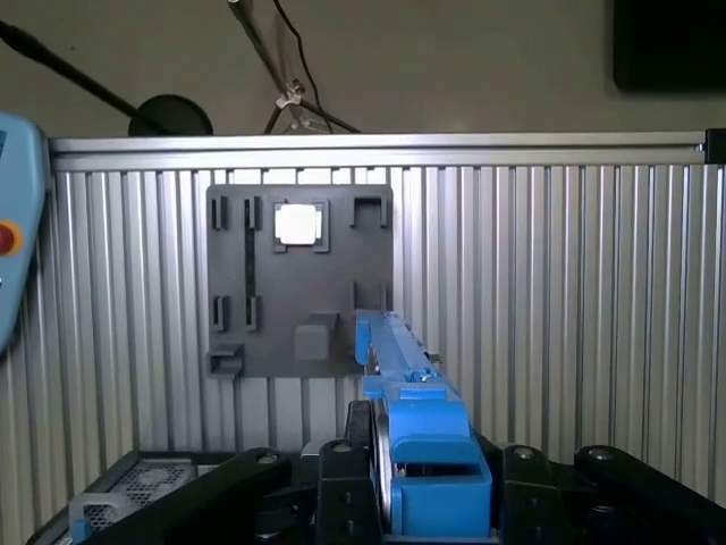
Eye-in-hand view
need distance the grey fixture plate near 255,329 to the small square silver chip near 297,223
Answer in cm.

12.4 cm

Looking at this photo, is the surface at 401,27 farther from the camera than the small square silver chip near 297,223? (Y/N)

Y

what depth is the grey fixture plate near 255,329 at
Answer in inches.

19.2 in

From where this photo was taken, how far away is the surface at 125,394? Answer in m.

0.506 m

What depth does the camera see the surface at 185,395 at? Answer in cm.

50.8 cm

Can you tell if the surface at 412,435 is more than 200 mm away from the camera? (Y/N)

N

